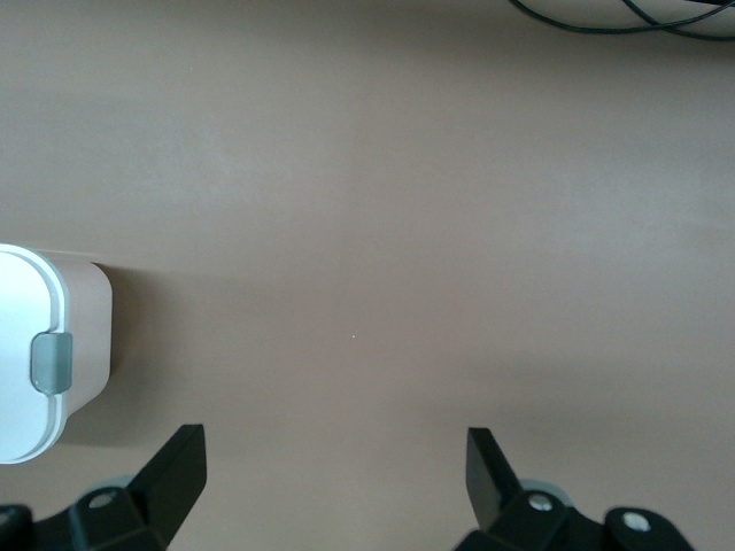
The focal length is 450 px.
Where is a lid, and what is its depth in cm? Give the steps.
Pixel: (35, 338)
Opposite edges: (36, 253), (36, 455)
Size in the image = 455 - 253 = 202 px
Real size ≈ 21.5 cm
Depth = focal length · real size / size in the image = 450 · 21.5 / 202 = 47.9 cm
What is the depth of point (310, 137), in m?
0.59
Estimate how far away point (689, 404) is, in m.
0.62
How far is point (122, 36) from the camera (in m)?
0.58
